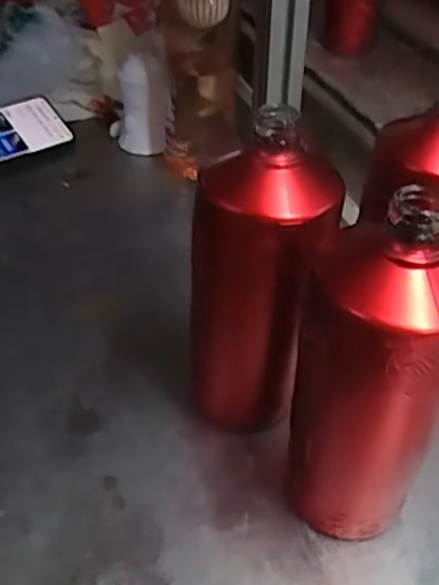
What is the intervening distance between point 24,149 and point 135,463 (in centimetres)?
42.3

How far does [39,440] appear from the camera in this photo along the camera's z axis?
424 millimetres

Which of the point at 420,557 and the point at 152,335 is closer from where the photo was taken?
the point at 420,557

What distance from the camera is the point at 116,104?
2.400 feet

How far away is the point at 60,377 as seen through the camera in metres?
0.465

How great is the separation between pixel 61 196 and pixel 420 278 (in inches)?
18.32

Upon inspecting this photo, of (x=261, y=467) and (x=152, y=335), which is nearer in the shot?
(x=261, y=467)

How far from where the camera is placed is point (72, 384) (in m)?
0.459

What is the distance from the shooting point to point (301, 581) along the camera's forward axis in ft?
1.209

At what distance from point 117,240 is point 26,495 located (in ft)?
0.894

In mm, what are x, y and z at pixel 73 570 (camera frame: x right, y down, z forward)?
(-83, 157, 368)

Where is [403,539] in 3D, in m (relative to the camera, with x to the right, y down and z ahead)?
(0.110, 0.148, 0.391)

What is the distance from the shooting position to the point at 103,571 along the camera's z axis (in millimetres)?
368

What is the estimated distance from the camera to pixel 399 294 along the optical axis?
0.921 feet

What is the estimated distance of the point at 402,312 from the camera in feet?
0.915

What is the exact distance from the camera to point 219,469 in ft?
1.373

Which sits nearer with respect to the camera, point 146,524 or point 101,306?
point 146,524

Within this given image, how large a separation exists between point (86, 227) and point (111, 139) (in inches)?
7.12

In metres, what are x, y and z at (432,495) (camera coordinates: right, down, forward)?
(0.136, 0.129, 0.416)

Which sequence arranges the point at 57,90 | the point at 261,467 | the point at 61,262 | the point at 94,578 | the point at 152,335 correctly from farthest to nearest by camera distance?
the point at 57,90 > the point at 61,262 > the point at 152,335 > the point at 261,467 > the point at 94,578

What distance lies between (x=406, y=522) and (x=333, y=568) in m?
0.057

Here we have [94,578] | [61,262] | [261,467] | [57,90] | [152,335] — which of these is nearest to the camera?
[94,578]

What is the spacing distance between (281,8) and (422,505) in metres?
0.529
